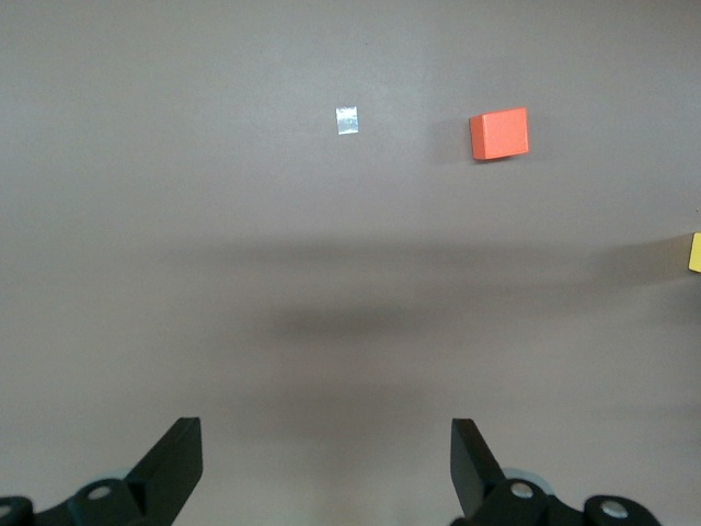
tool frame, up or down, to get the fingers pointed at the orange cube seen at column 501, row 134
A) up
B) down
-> A
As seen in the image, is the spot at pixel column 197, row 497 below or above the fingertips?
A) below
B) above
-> A
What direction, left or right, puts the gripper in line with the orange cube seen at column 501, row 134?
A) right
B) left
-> A
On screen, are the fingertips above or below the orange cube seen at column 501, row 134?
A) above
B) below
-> B
